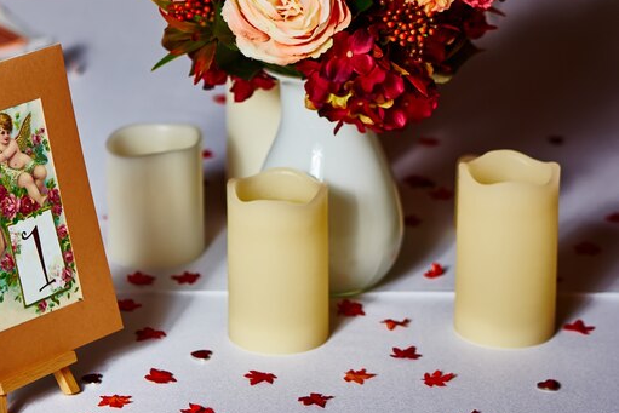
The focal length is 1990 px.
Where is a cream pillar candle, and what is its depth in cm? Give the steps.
Pixel: (505, 250)
Edge pixels: (505, 346), (508, 150)
Size in pixels = √((508 − 505)² + (346 − 150)²) = 196 px
Actual size ≈ 12.2 cm
Distance from the camera = focal length × actual size / size in pixels = 1990 × 12.2 / 196 = 123.9 cm
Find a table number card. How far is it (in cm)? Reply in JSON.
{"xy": [4, 218], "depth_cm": 115.7}
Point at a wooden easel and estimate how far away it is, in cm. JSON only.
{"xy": [28, 378], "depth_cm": 116.4}
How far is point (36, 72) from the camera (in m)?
1.155
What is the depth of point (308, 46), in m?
1.172
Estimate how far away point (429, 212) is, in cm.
142.9
